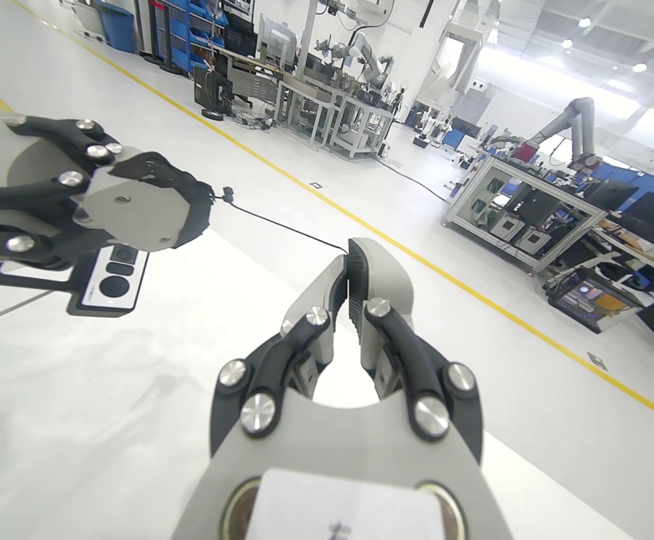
Compared with the point at (383, 365), is the point at (267, 157) farther from the camera?
(1) No (2) Yes
(2)
camera to the point at (204, 133) longer than camera to the point at (289, 244)?
(1) Yes (2) No
(1)
Hey, which is nearer the camera, the point at (267, 159) or the point at (172, 253)?
(1) the point at (172, 253) (2) the point at (267, 159)
(1)
Work out how far the point at (204, 133) is from the point at (267, 157).
(1) 0.73 metres (2) 0.42 metres (3) 1.26 metres
(1)
Estimate the distance between the camera and the point at (206, 138).
(1) 4.71 metres (2) 8.85 metres (3) 2.51 metres
(3)
The point at (206, 138) from the point at (383, 365), distance?
(1) 0.94 metres (2) 2.12 metres (3) 1.41 metres (4) 3.17 metres
(4)
